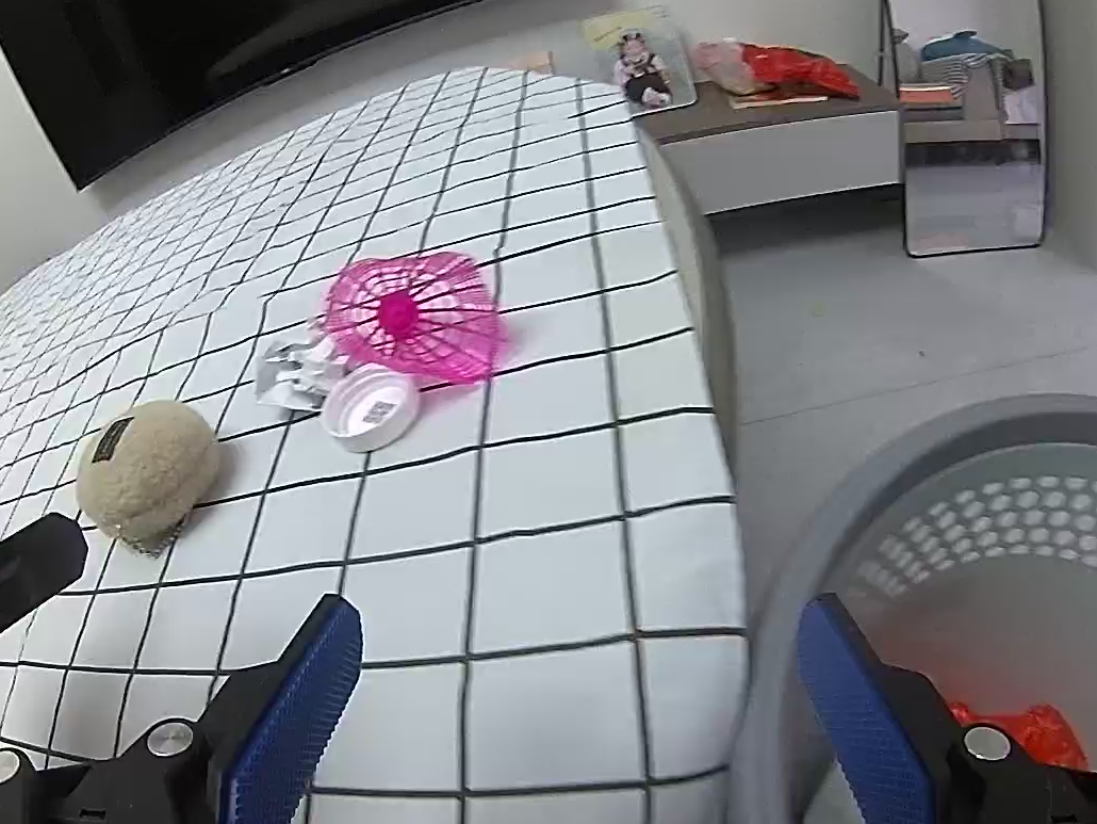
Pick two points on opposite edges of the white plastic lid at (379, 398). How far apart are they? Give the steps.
Physical size ≈ 3.8 cm
Edge pixels: (337, 441), (404, 374)
Size in pixels = sqrt((404 - 337)^2 + (441 - 374)^2) = 95 px
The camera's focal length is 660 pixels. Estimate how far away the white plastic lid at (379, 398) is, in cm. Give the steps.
Distance = focal length * physical size / size in pixels = 660 * 3.8 / 95 = 26.4 cm
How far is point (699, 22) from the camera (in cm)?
120.5
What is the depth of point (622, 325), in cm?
24.9
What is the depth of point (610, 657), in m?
0.162
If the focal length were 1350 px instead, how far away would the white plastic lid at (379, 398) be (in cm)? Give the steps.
Distance = focal length * physical size / size in pixels = 1350 * 3.8 / 95 = 54.0 cm
